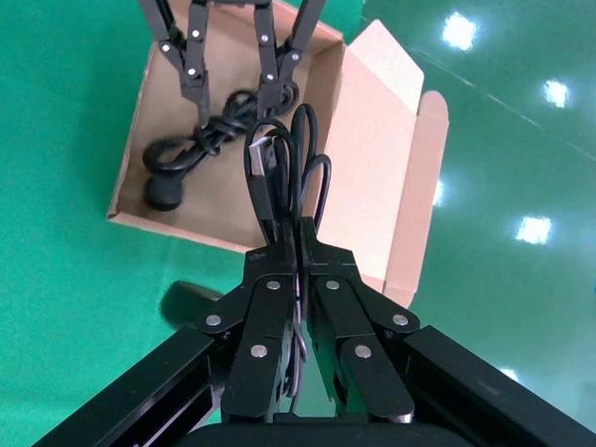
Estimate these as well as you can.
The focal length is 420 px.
I'm checking: the spot at (55, 410) further than 9 in from the camera? True or false?
Answer: True.
Out of the spot at (336, 316) and the spot at (407, 160), which is closer in?
Answer: The spot at (336, 316).
Checking: how far is the spot at (360, 191) from my camera right now?
Answer: 19.9 in.
